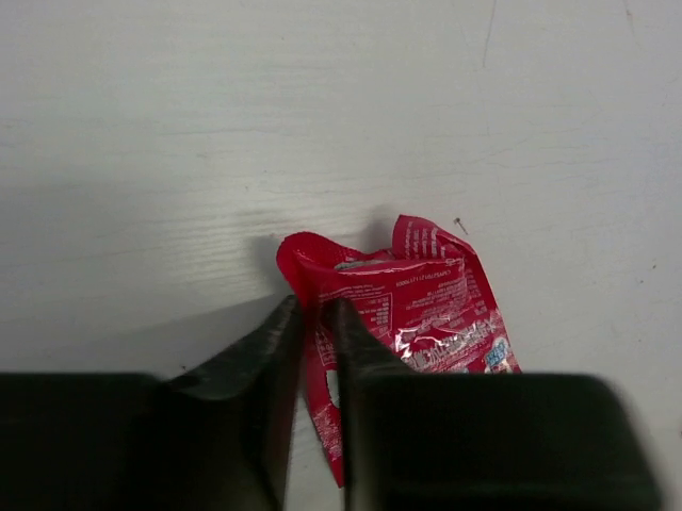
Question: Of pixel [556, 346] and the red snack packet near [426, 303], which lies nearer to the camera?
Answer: the red snack packet near [426, 303]

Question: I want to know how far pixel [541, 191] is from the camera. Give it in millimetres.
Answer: about 202 mm

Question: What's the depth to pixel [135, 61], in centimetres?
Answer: about 13 cm

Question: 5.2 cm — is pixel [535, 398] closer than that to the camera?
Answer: yes

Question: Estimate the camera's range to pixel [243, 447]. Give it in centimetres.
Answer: about 7 cm

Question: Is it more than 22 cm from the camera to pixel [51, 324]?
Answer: no

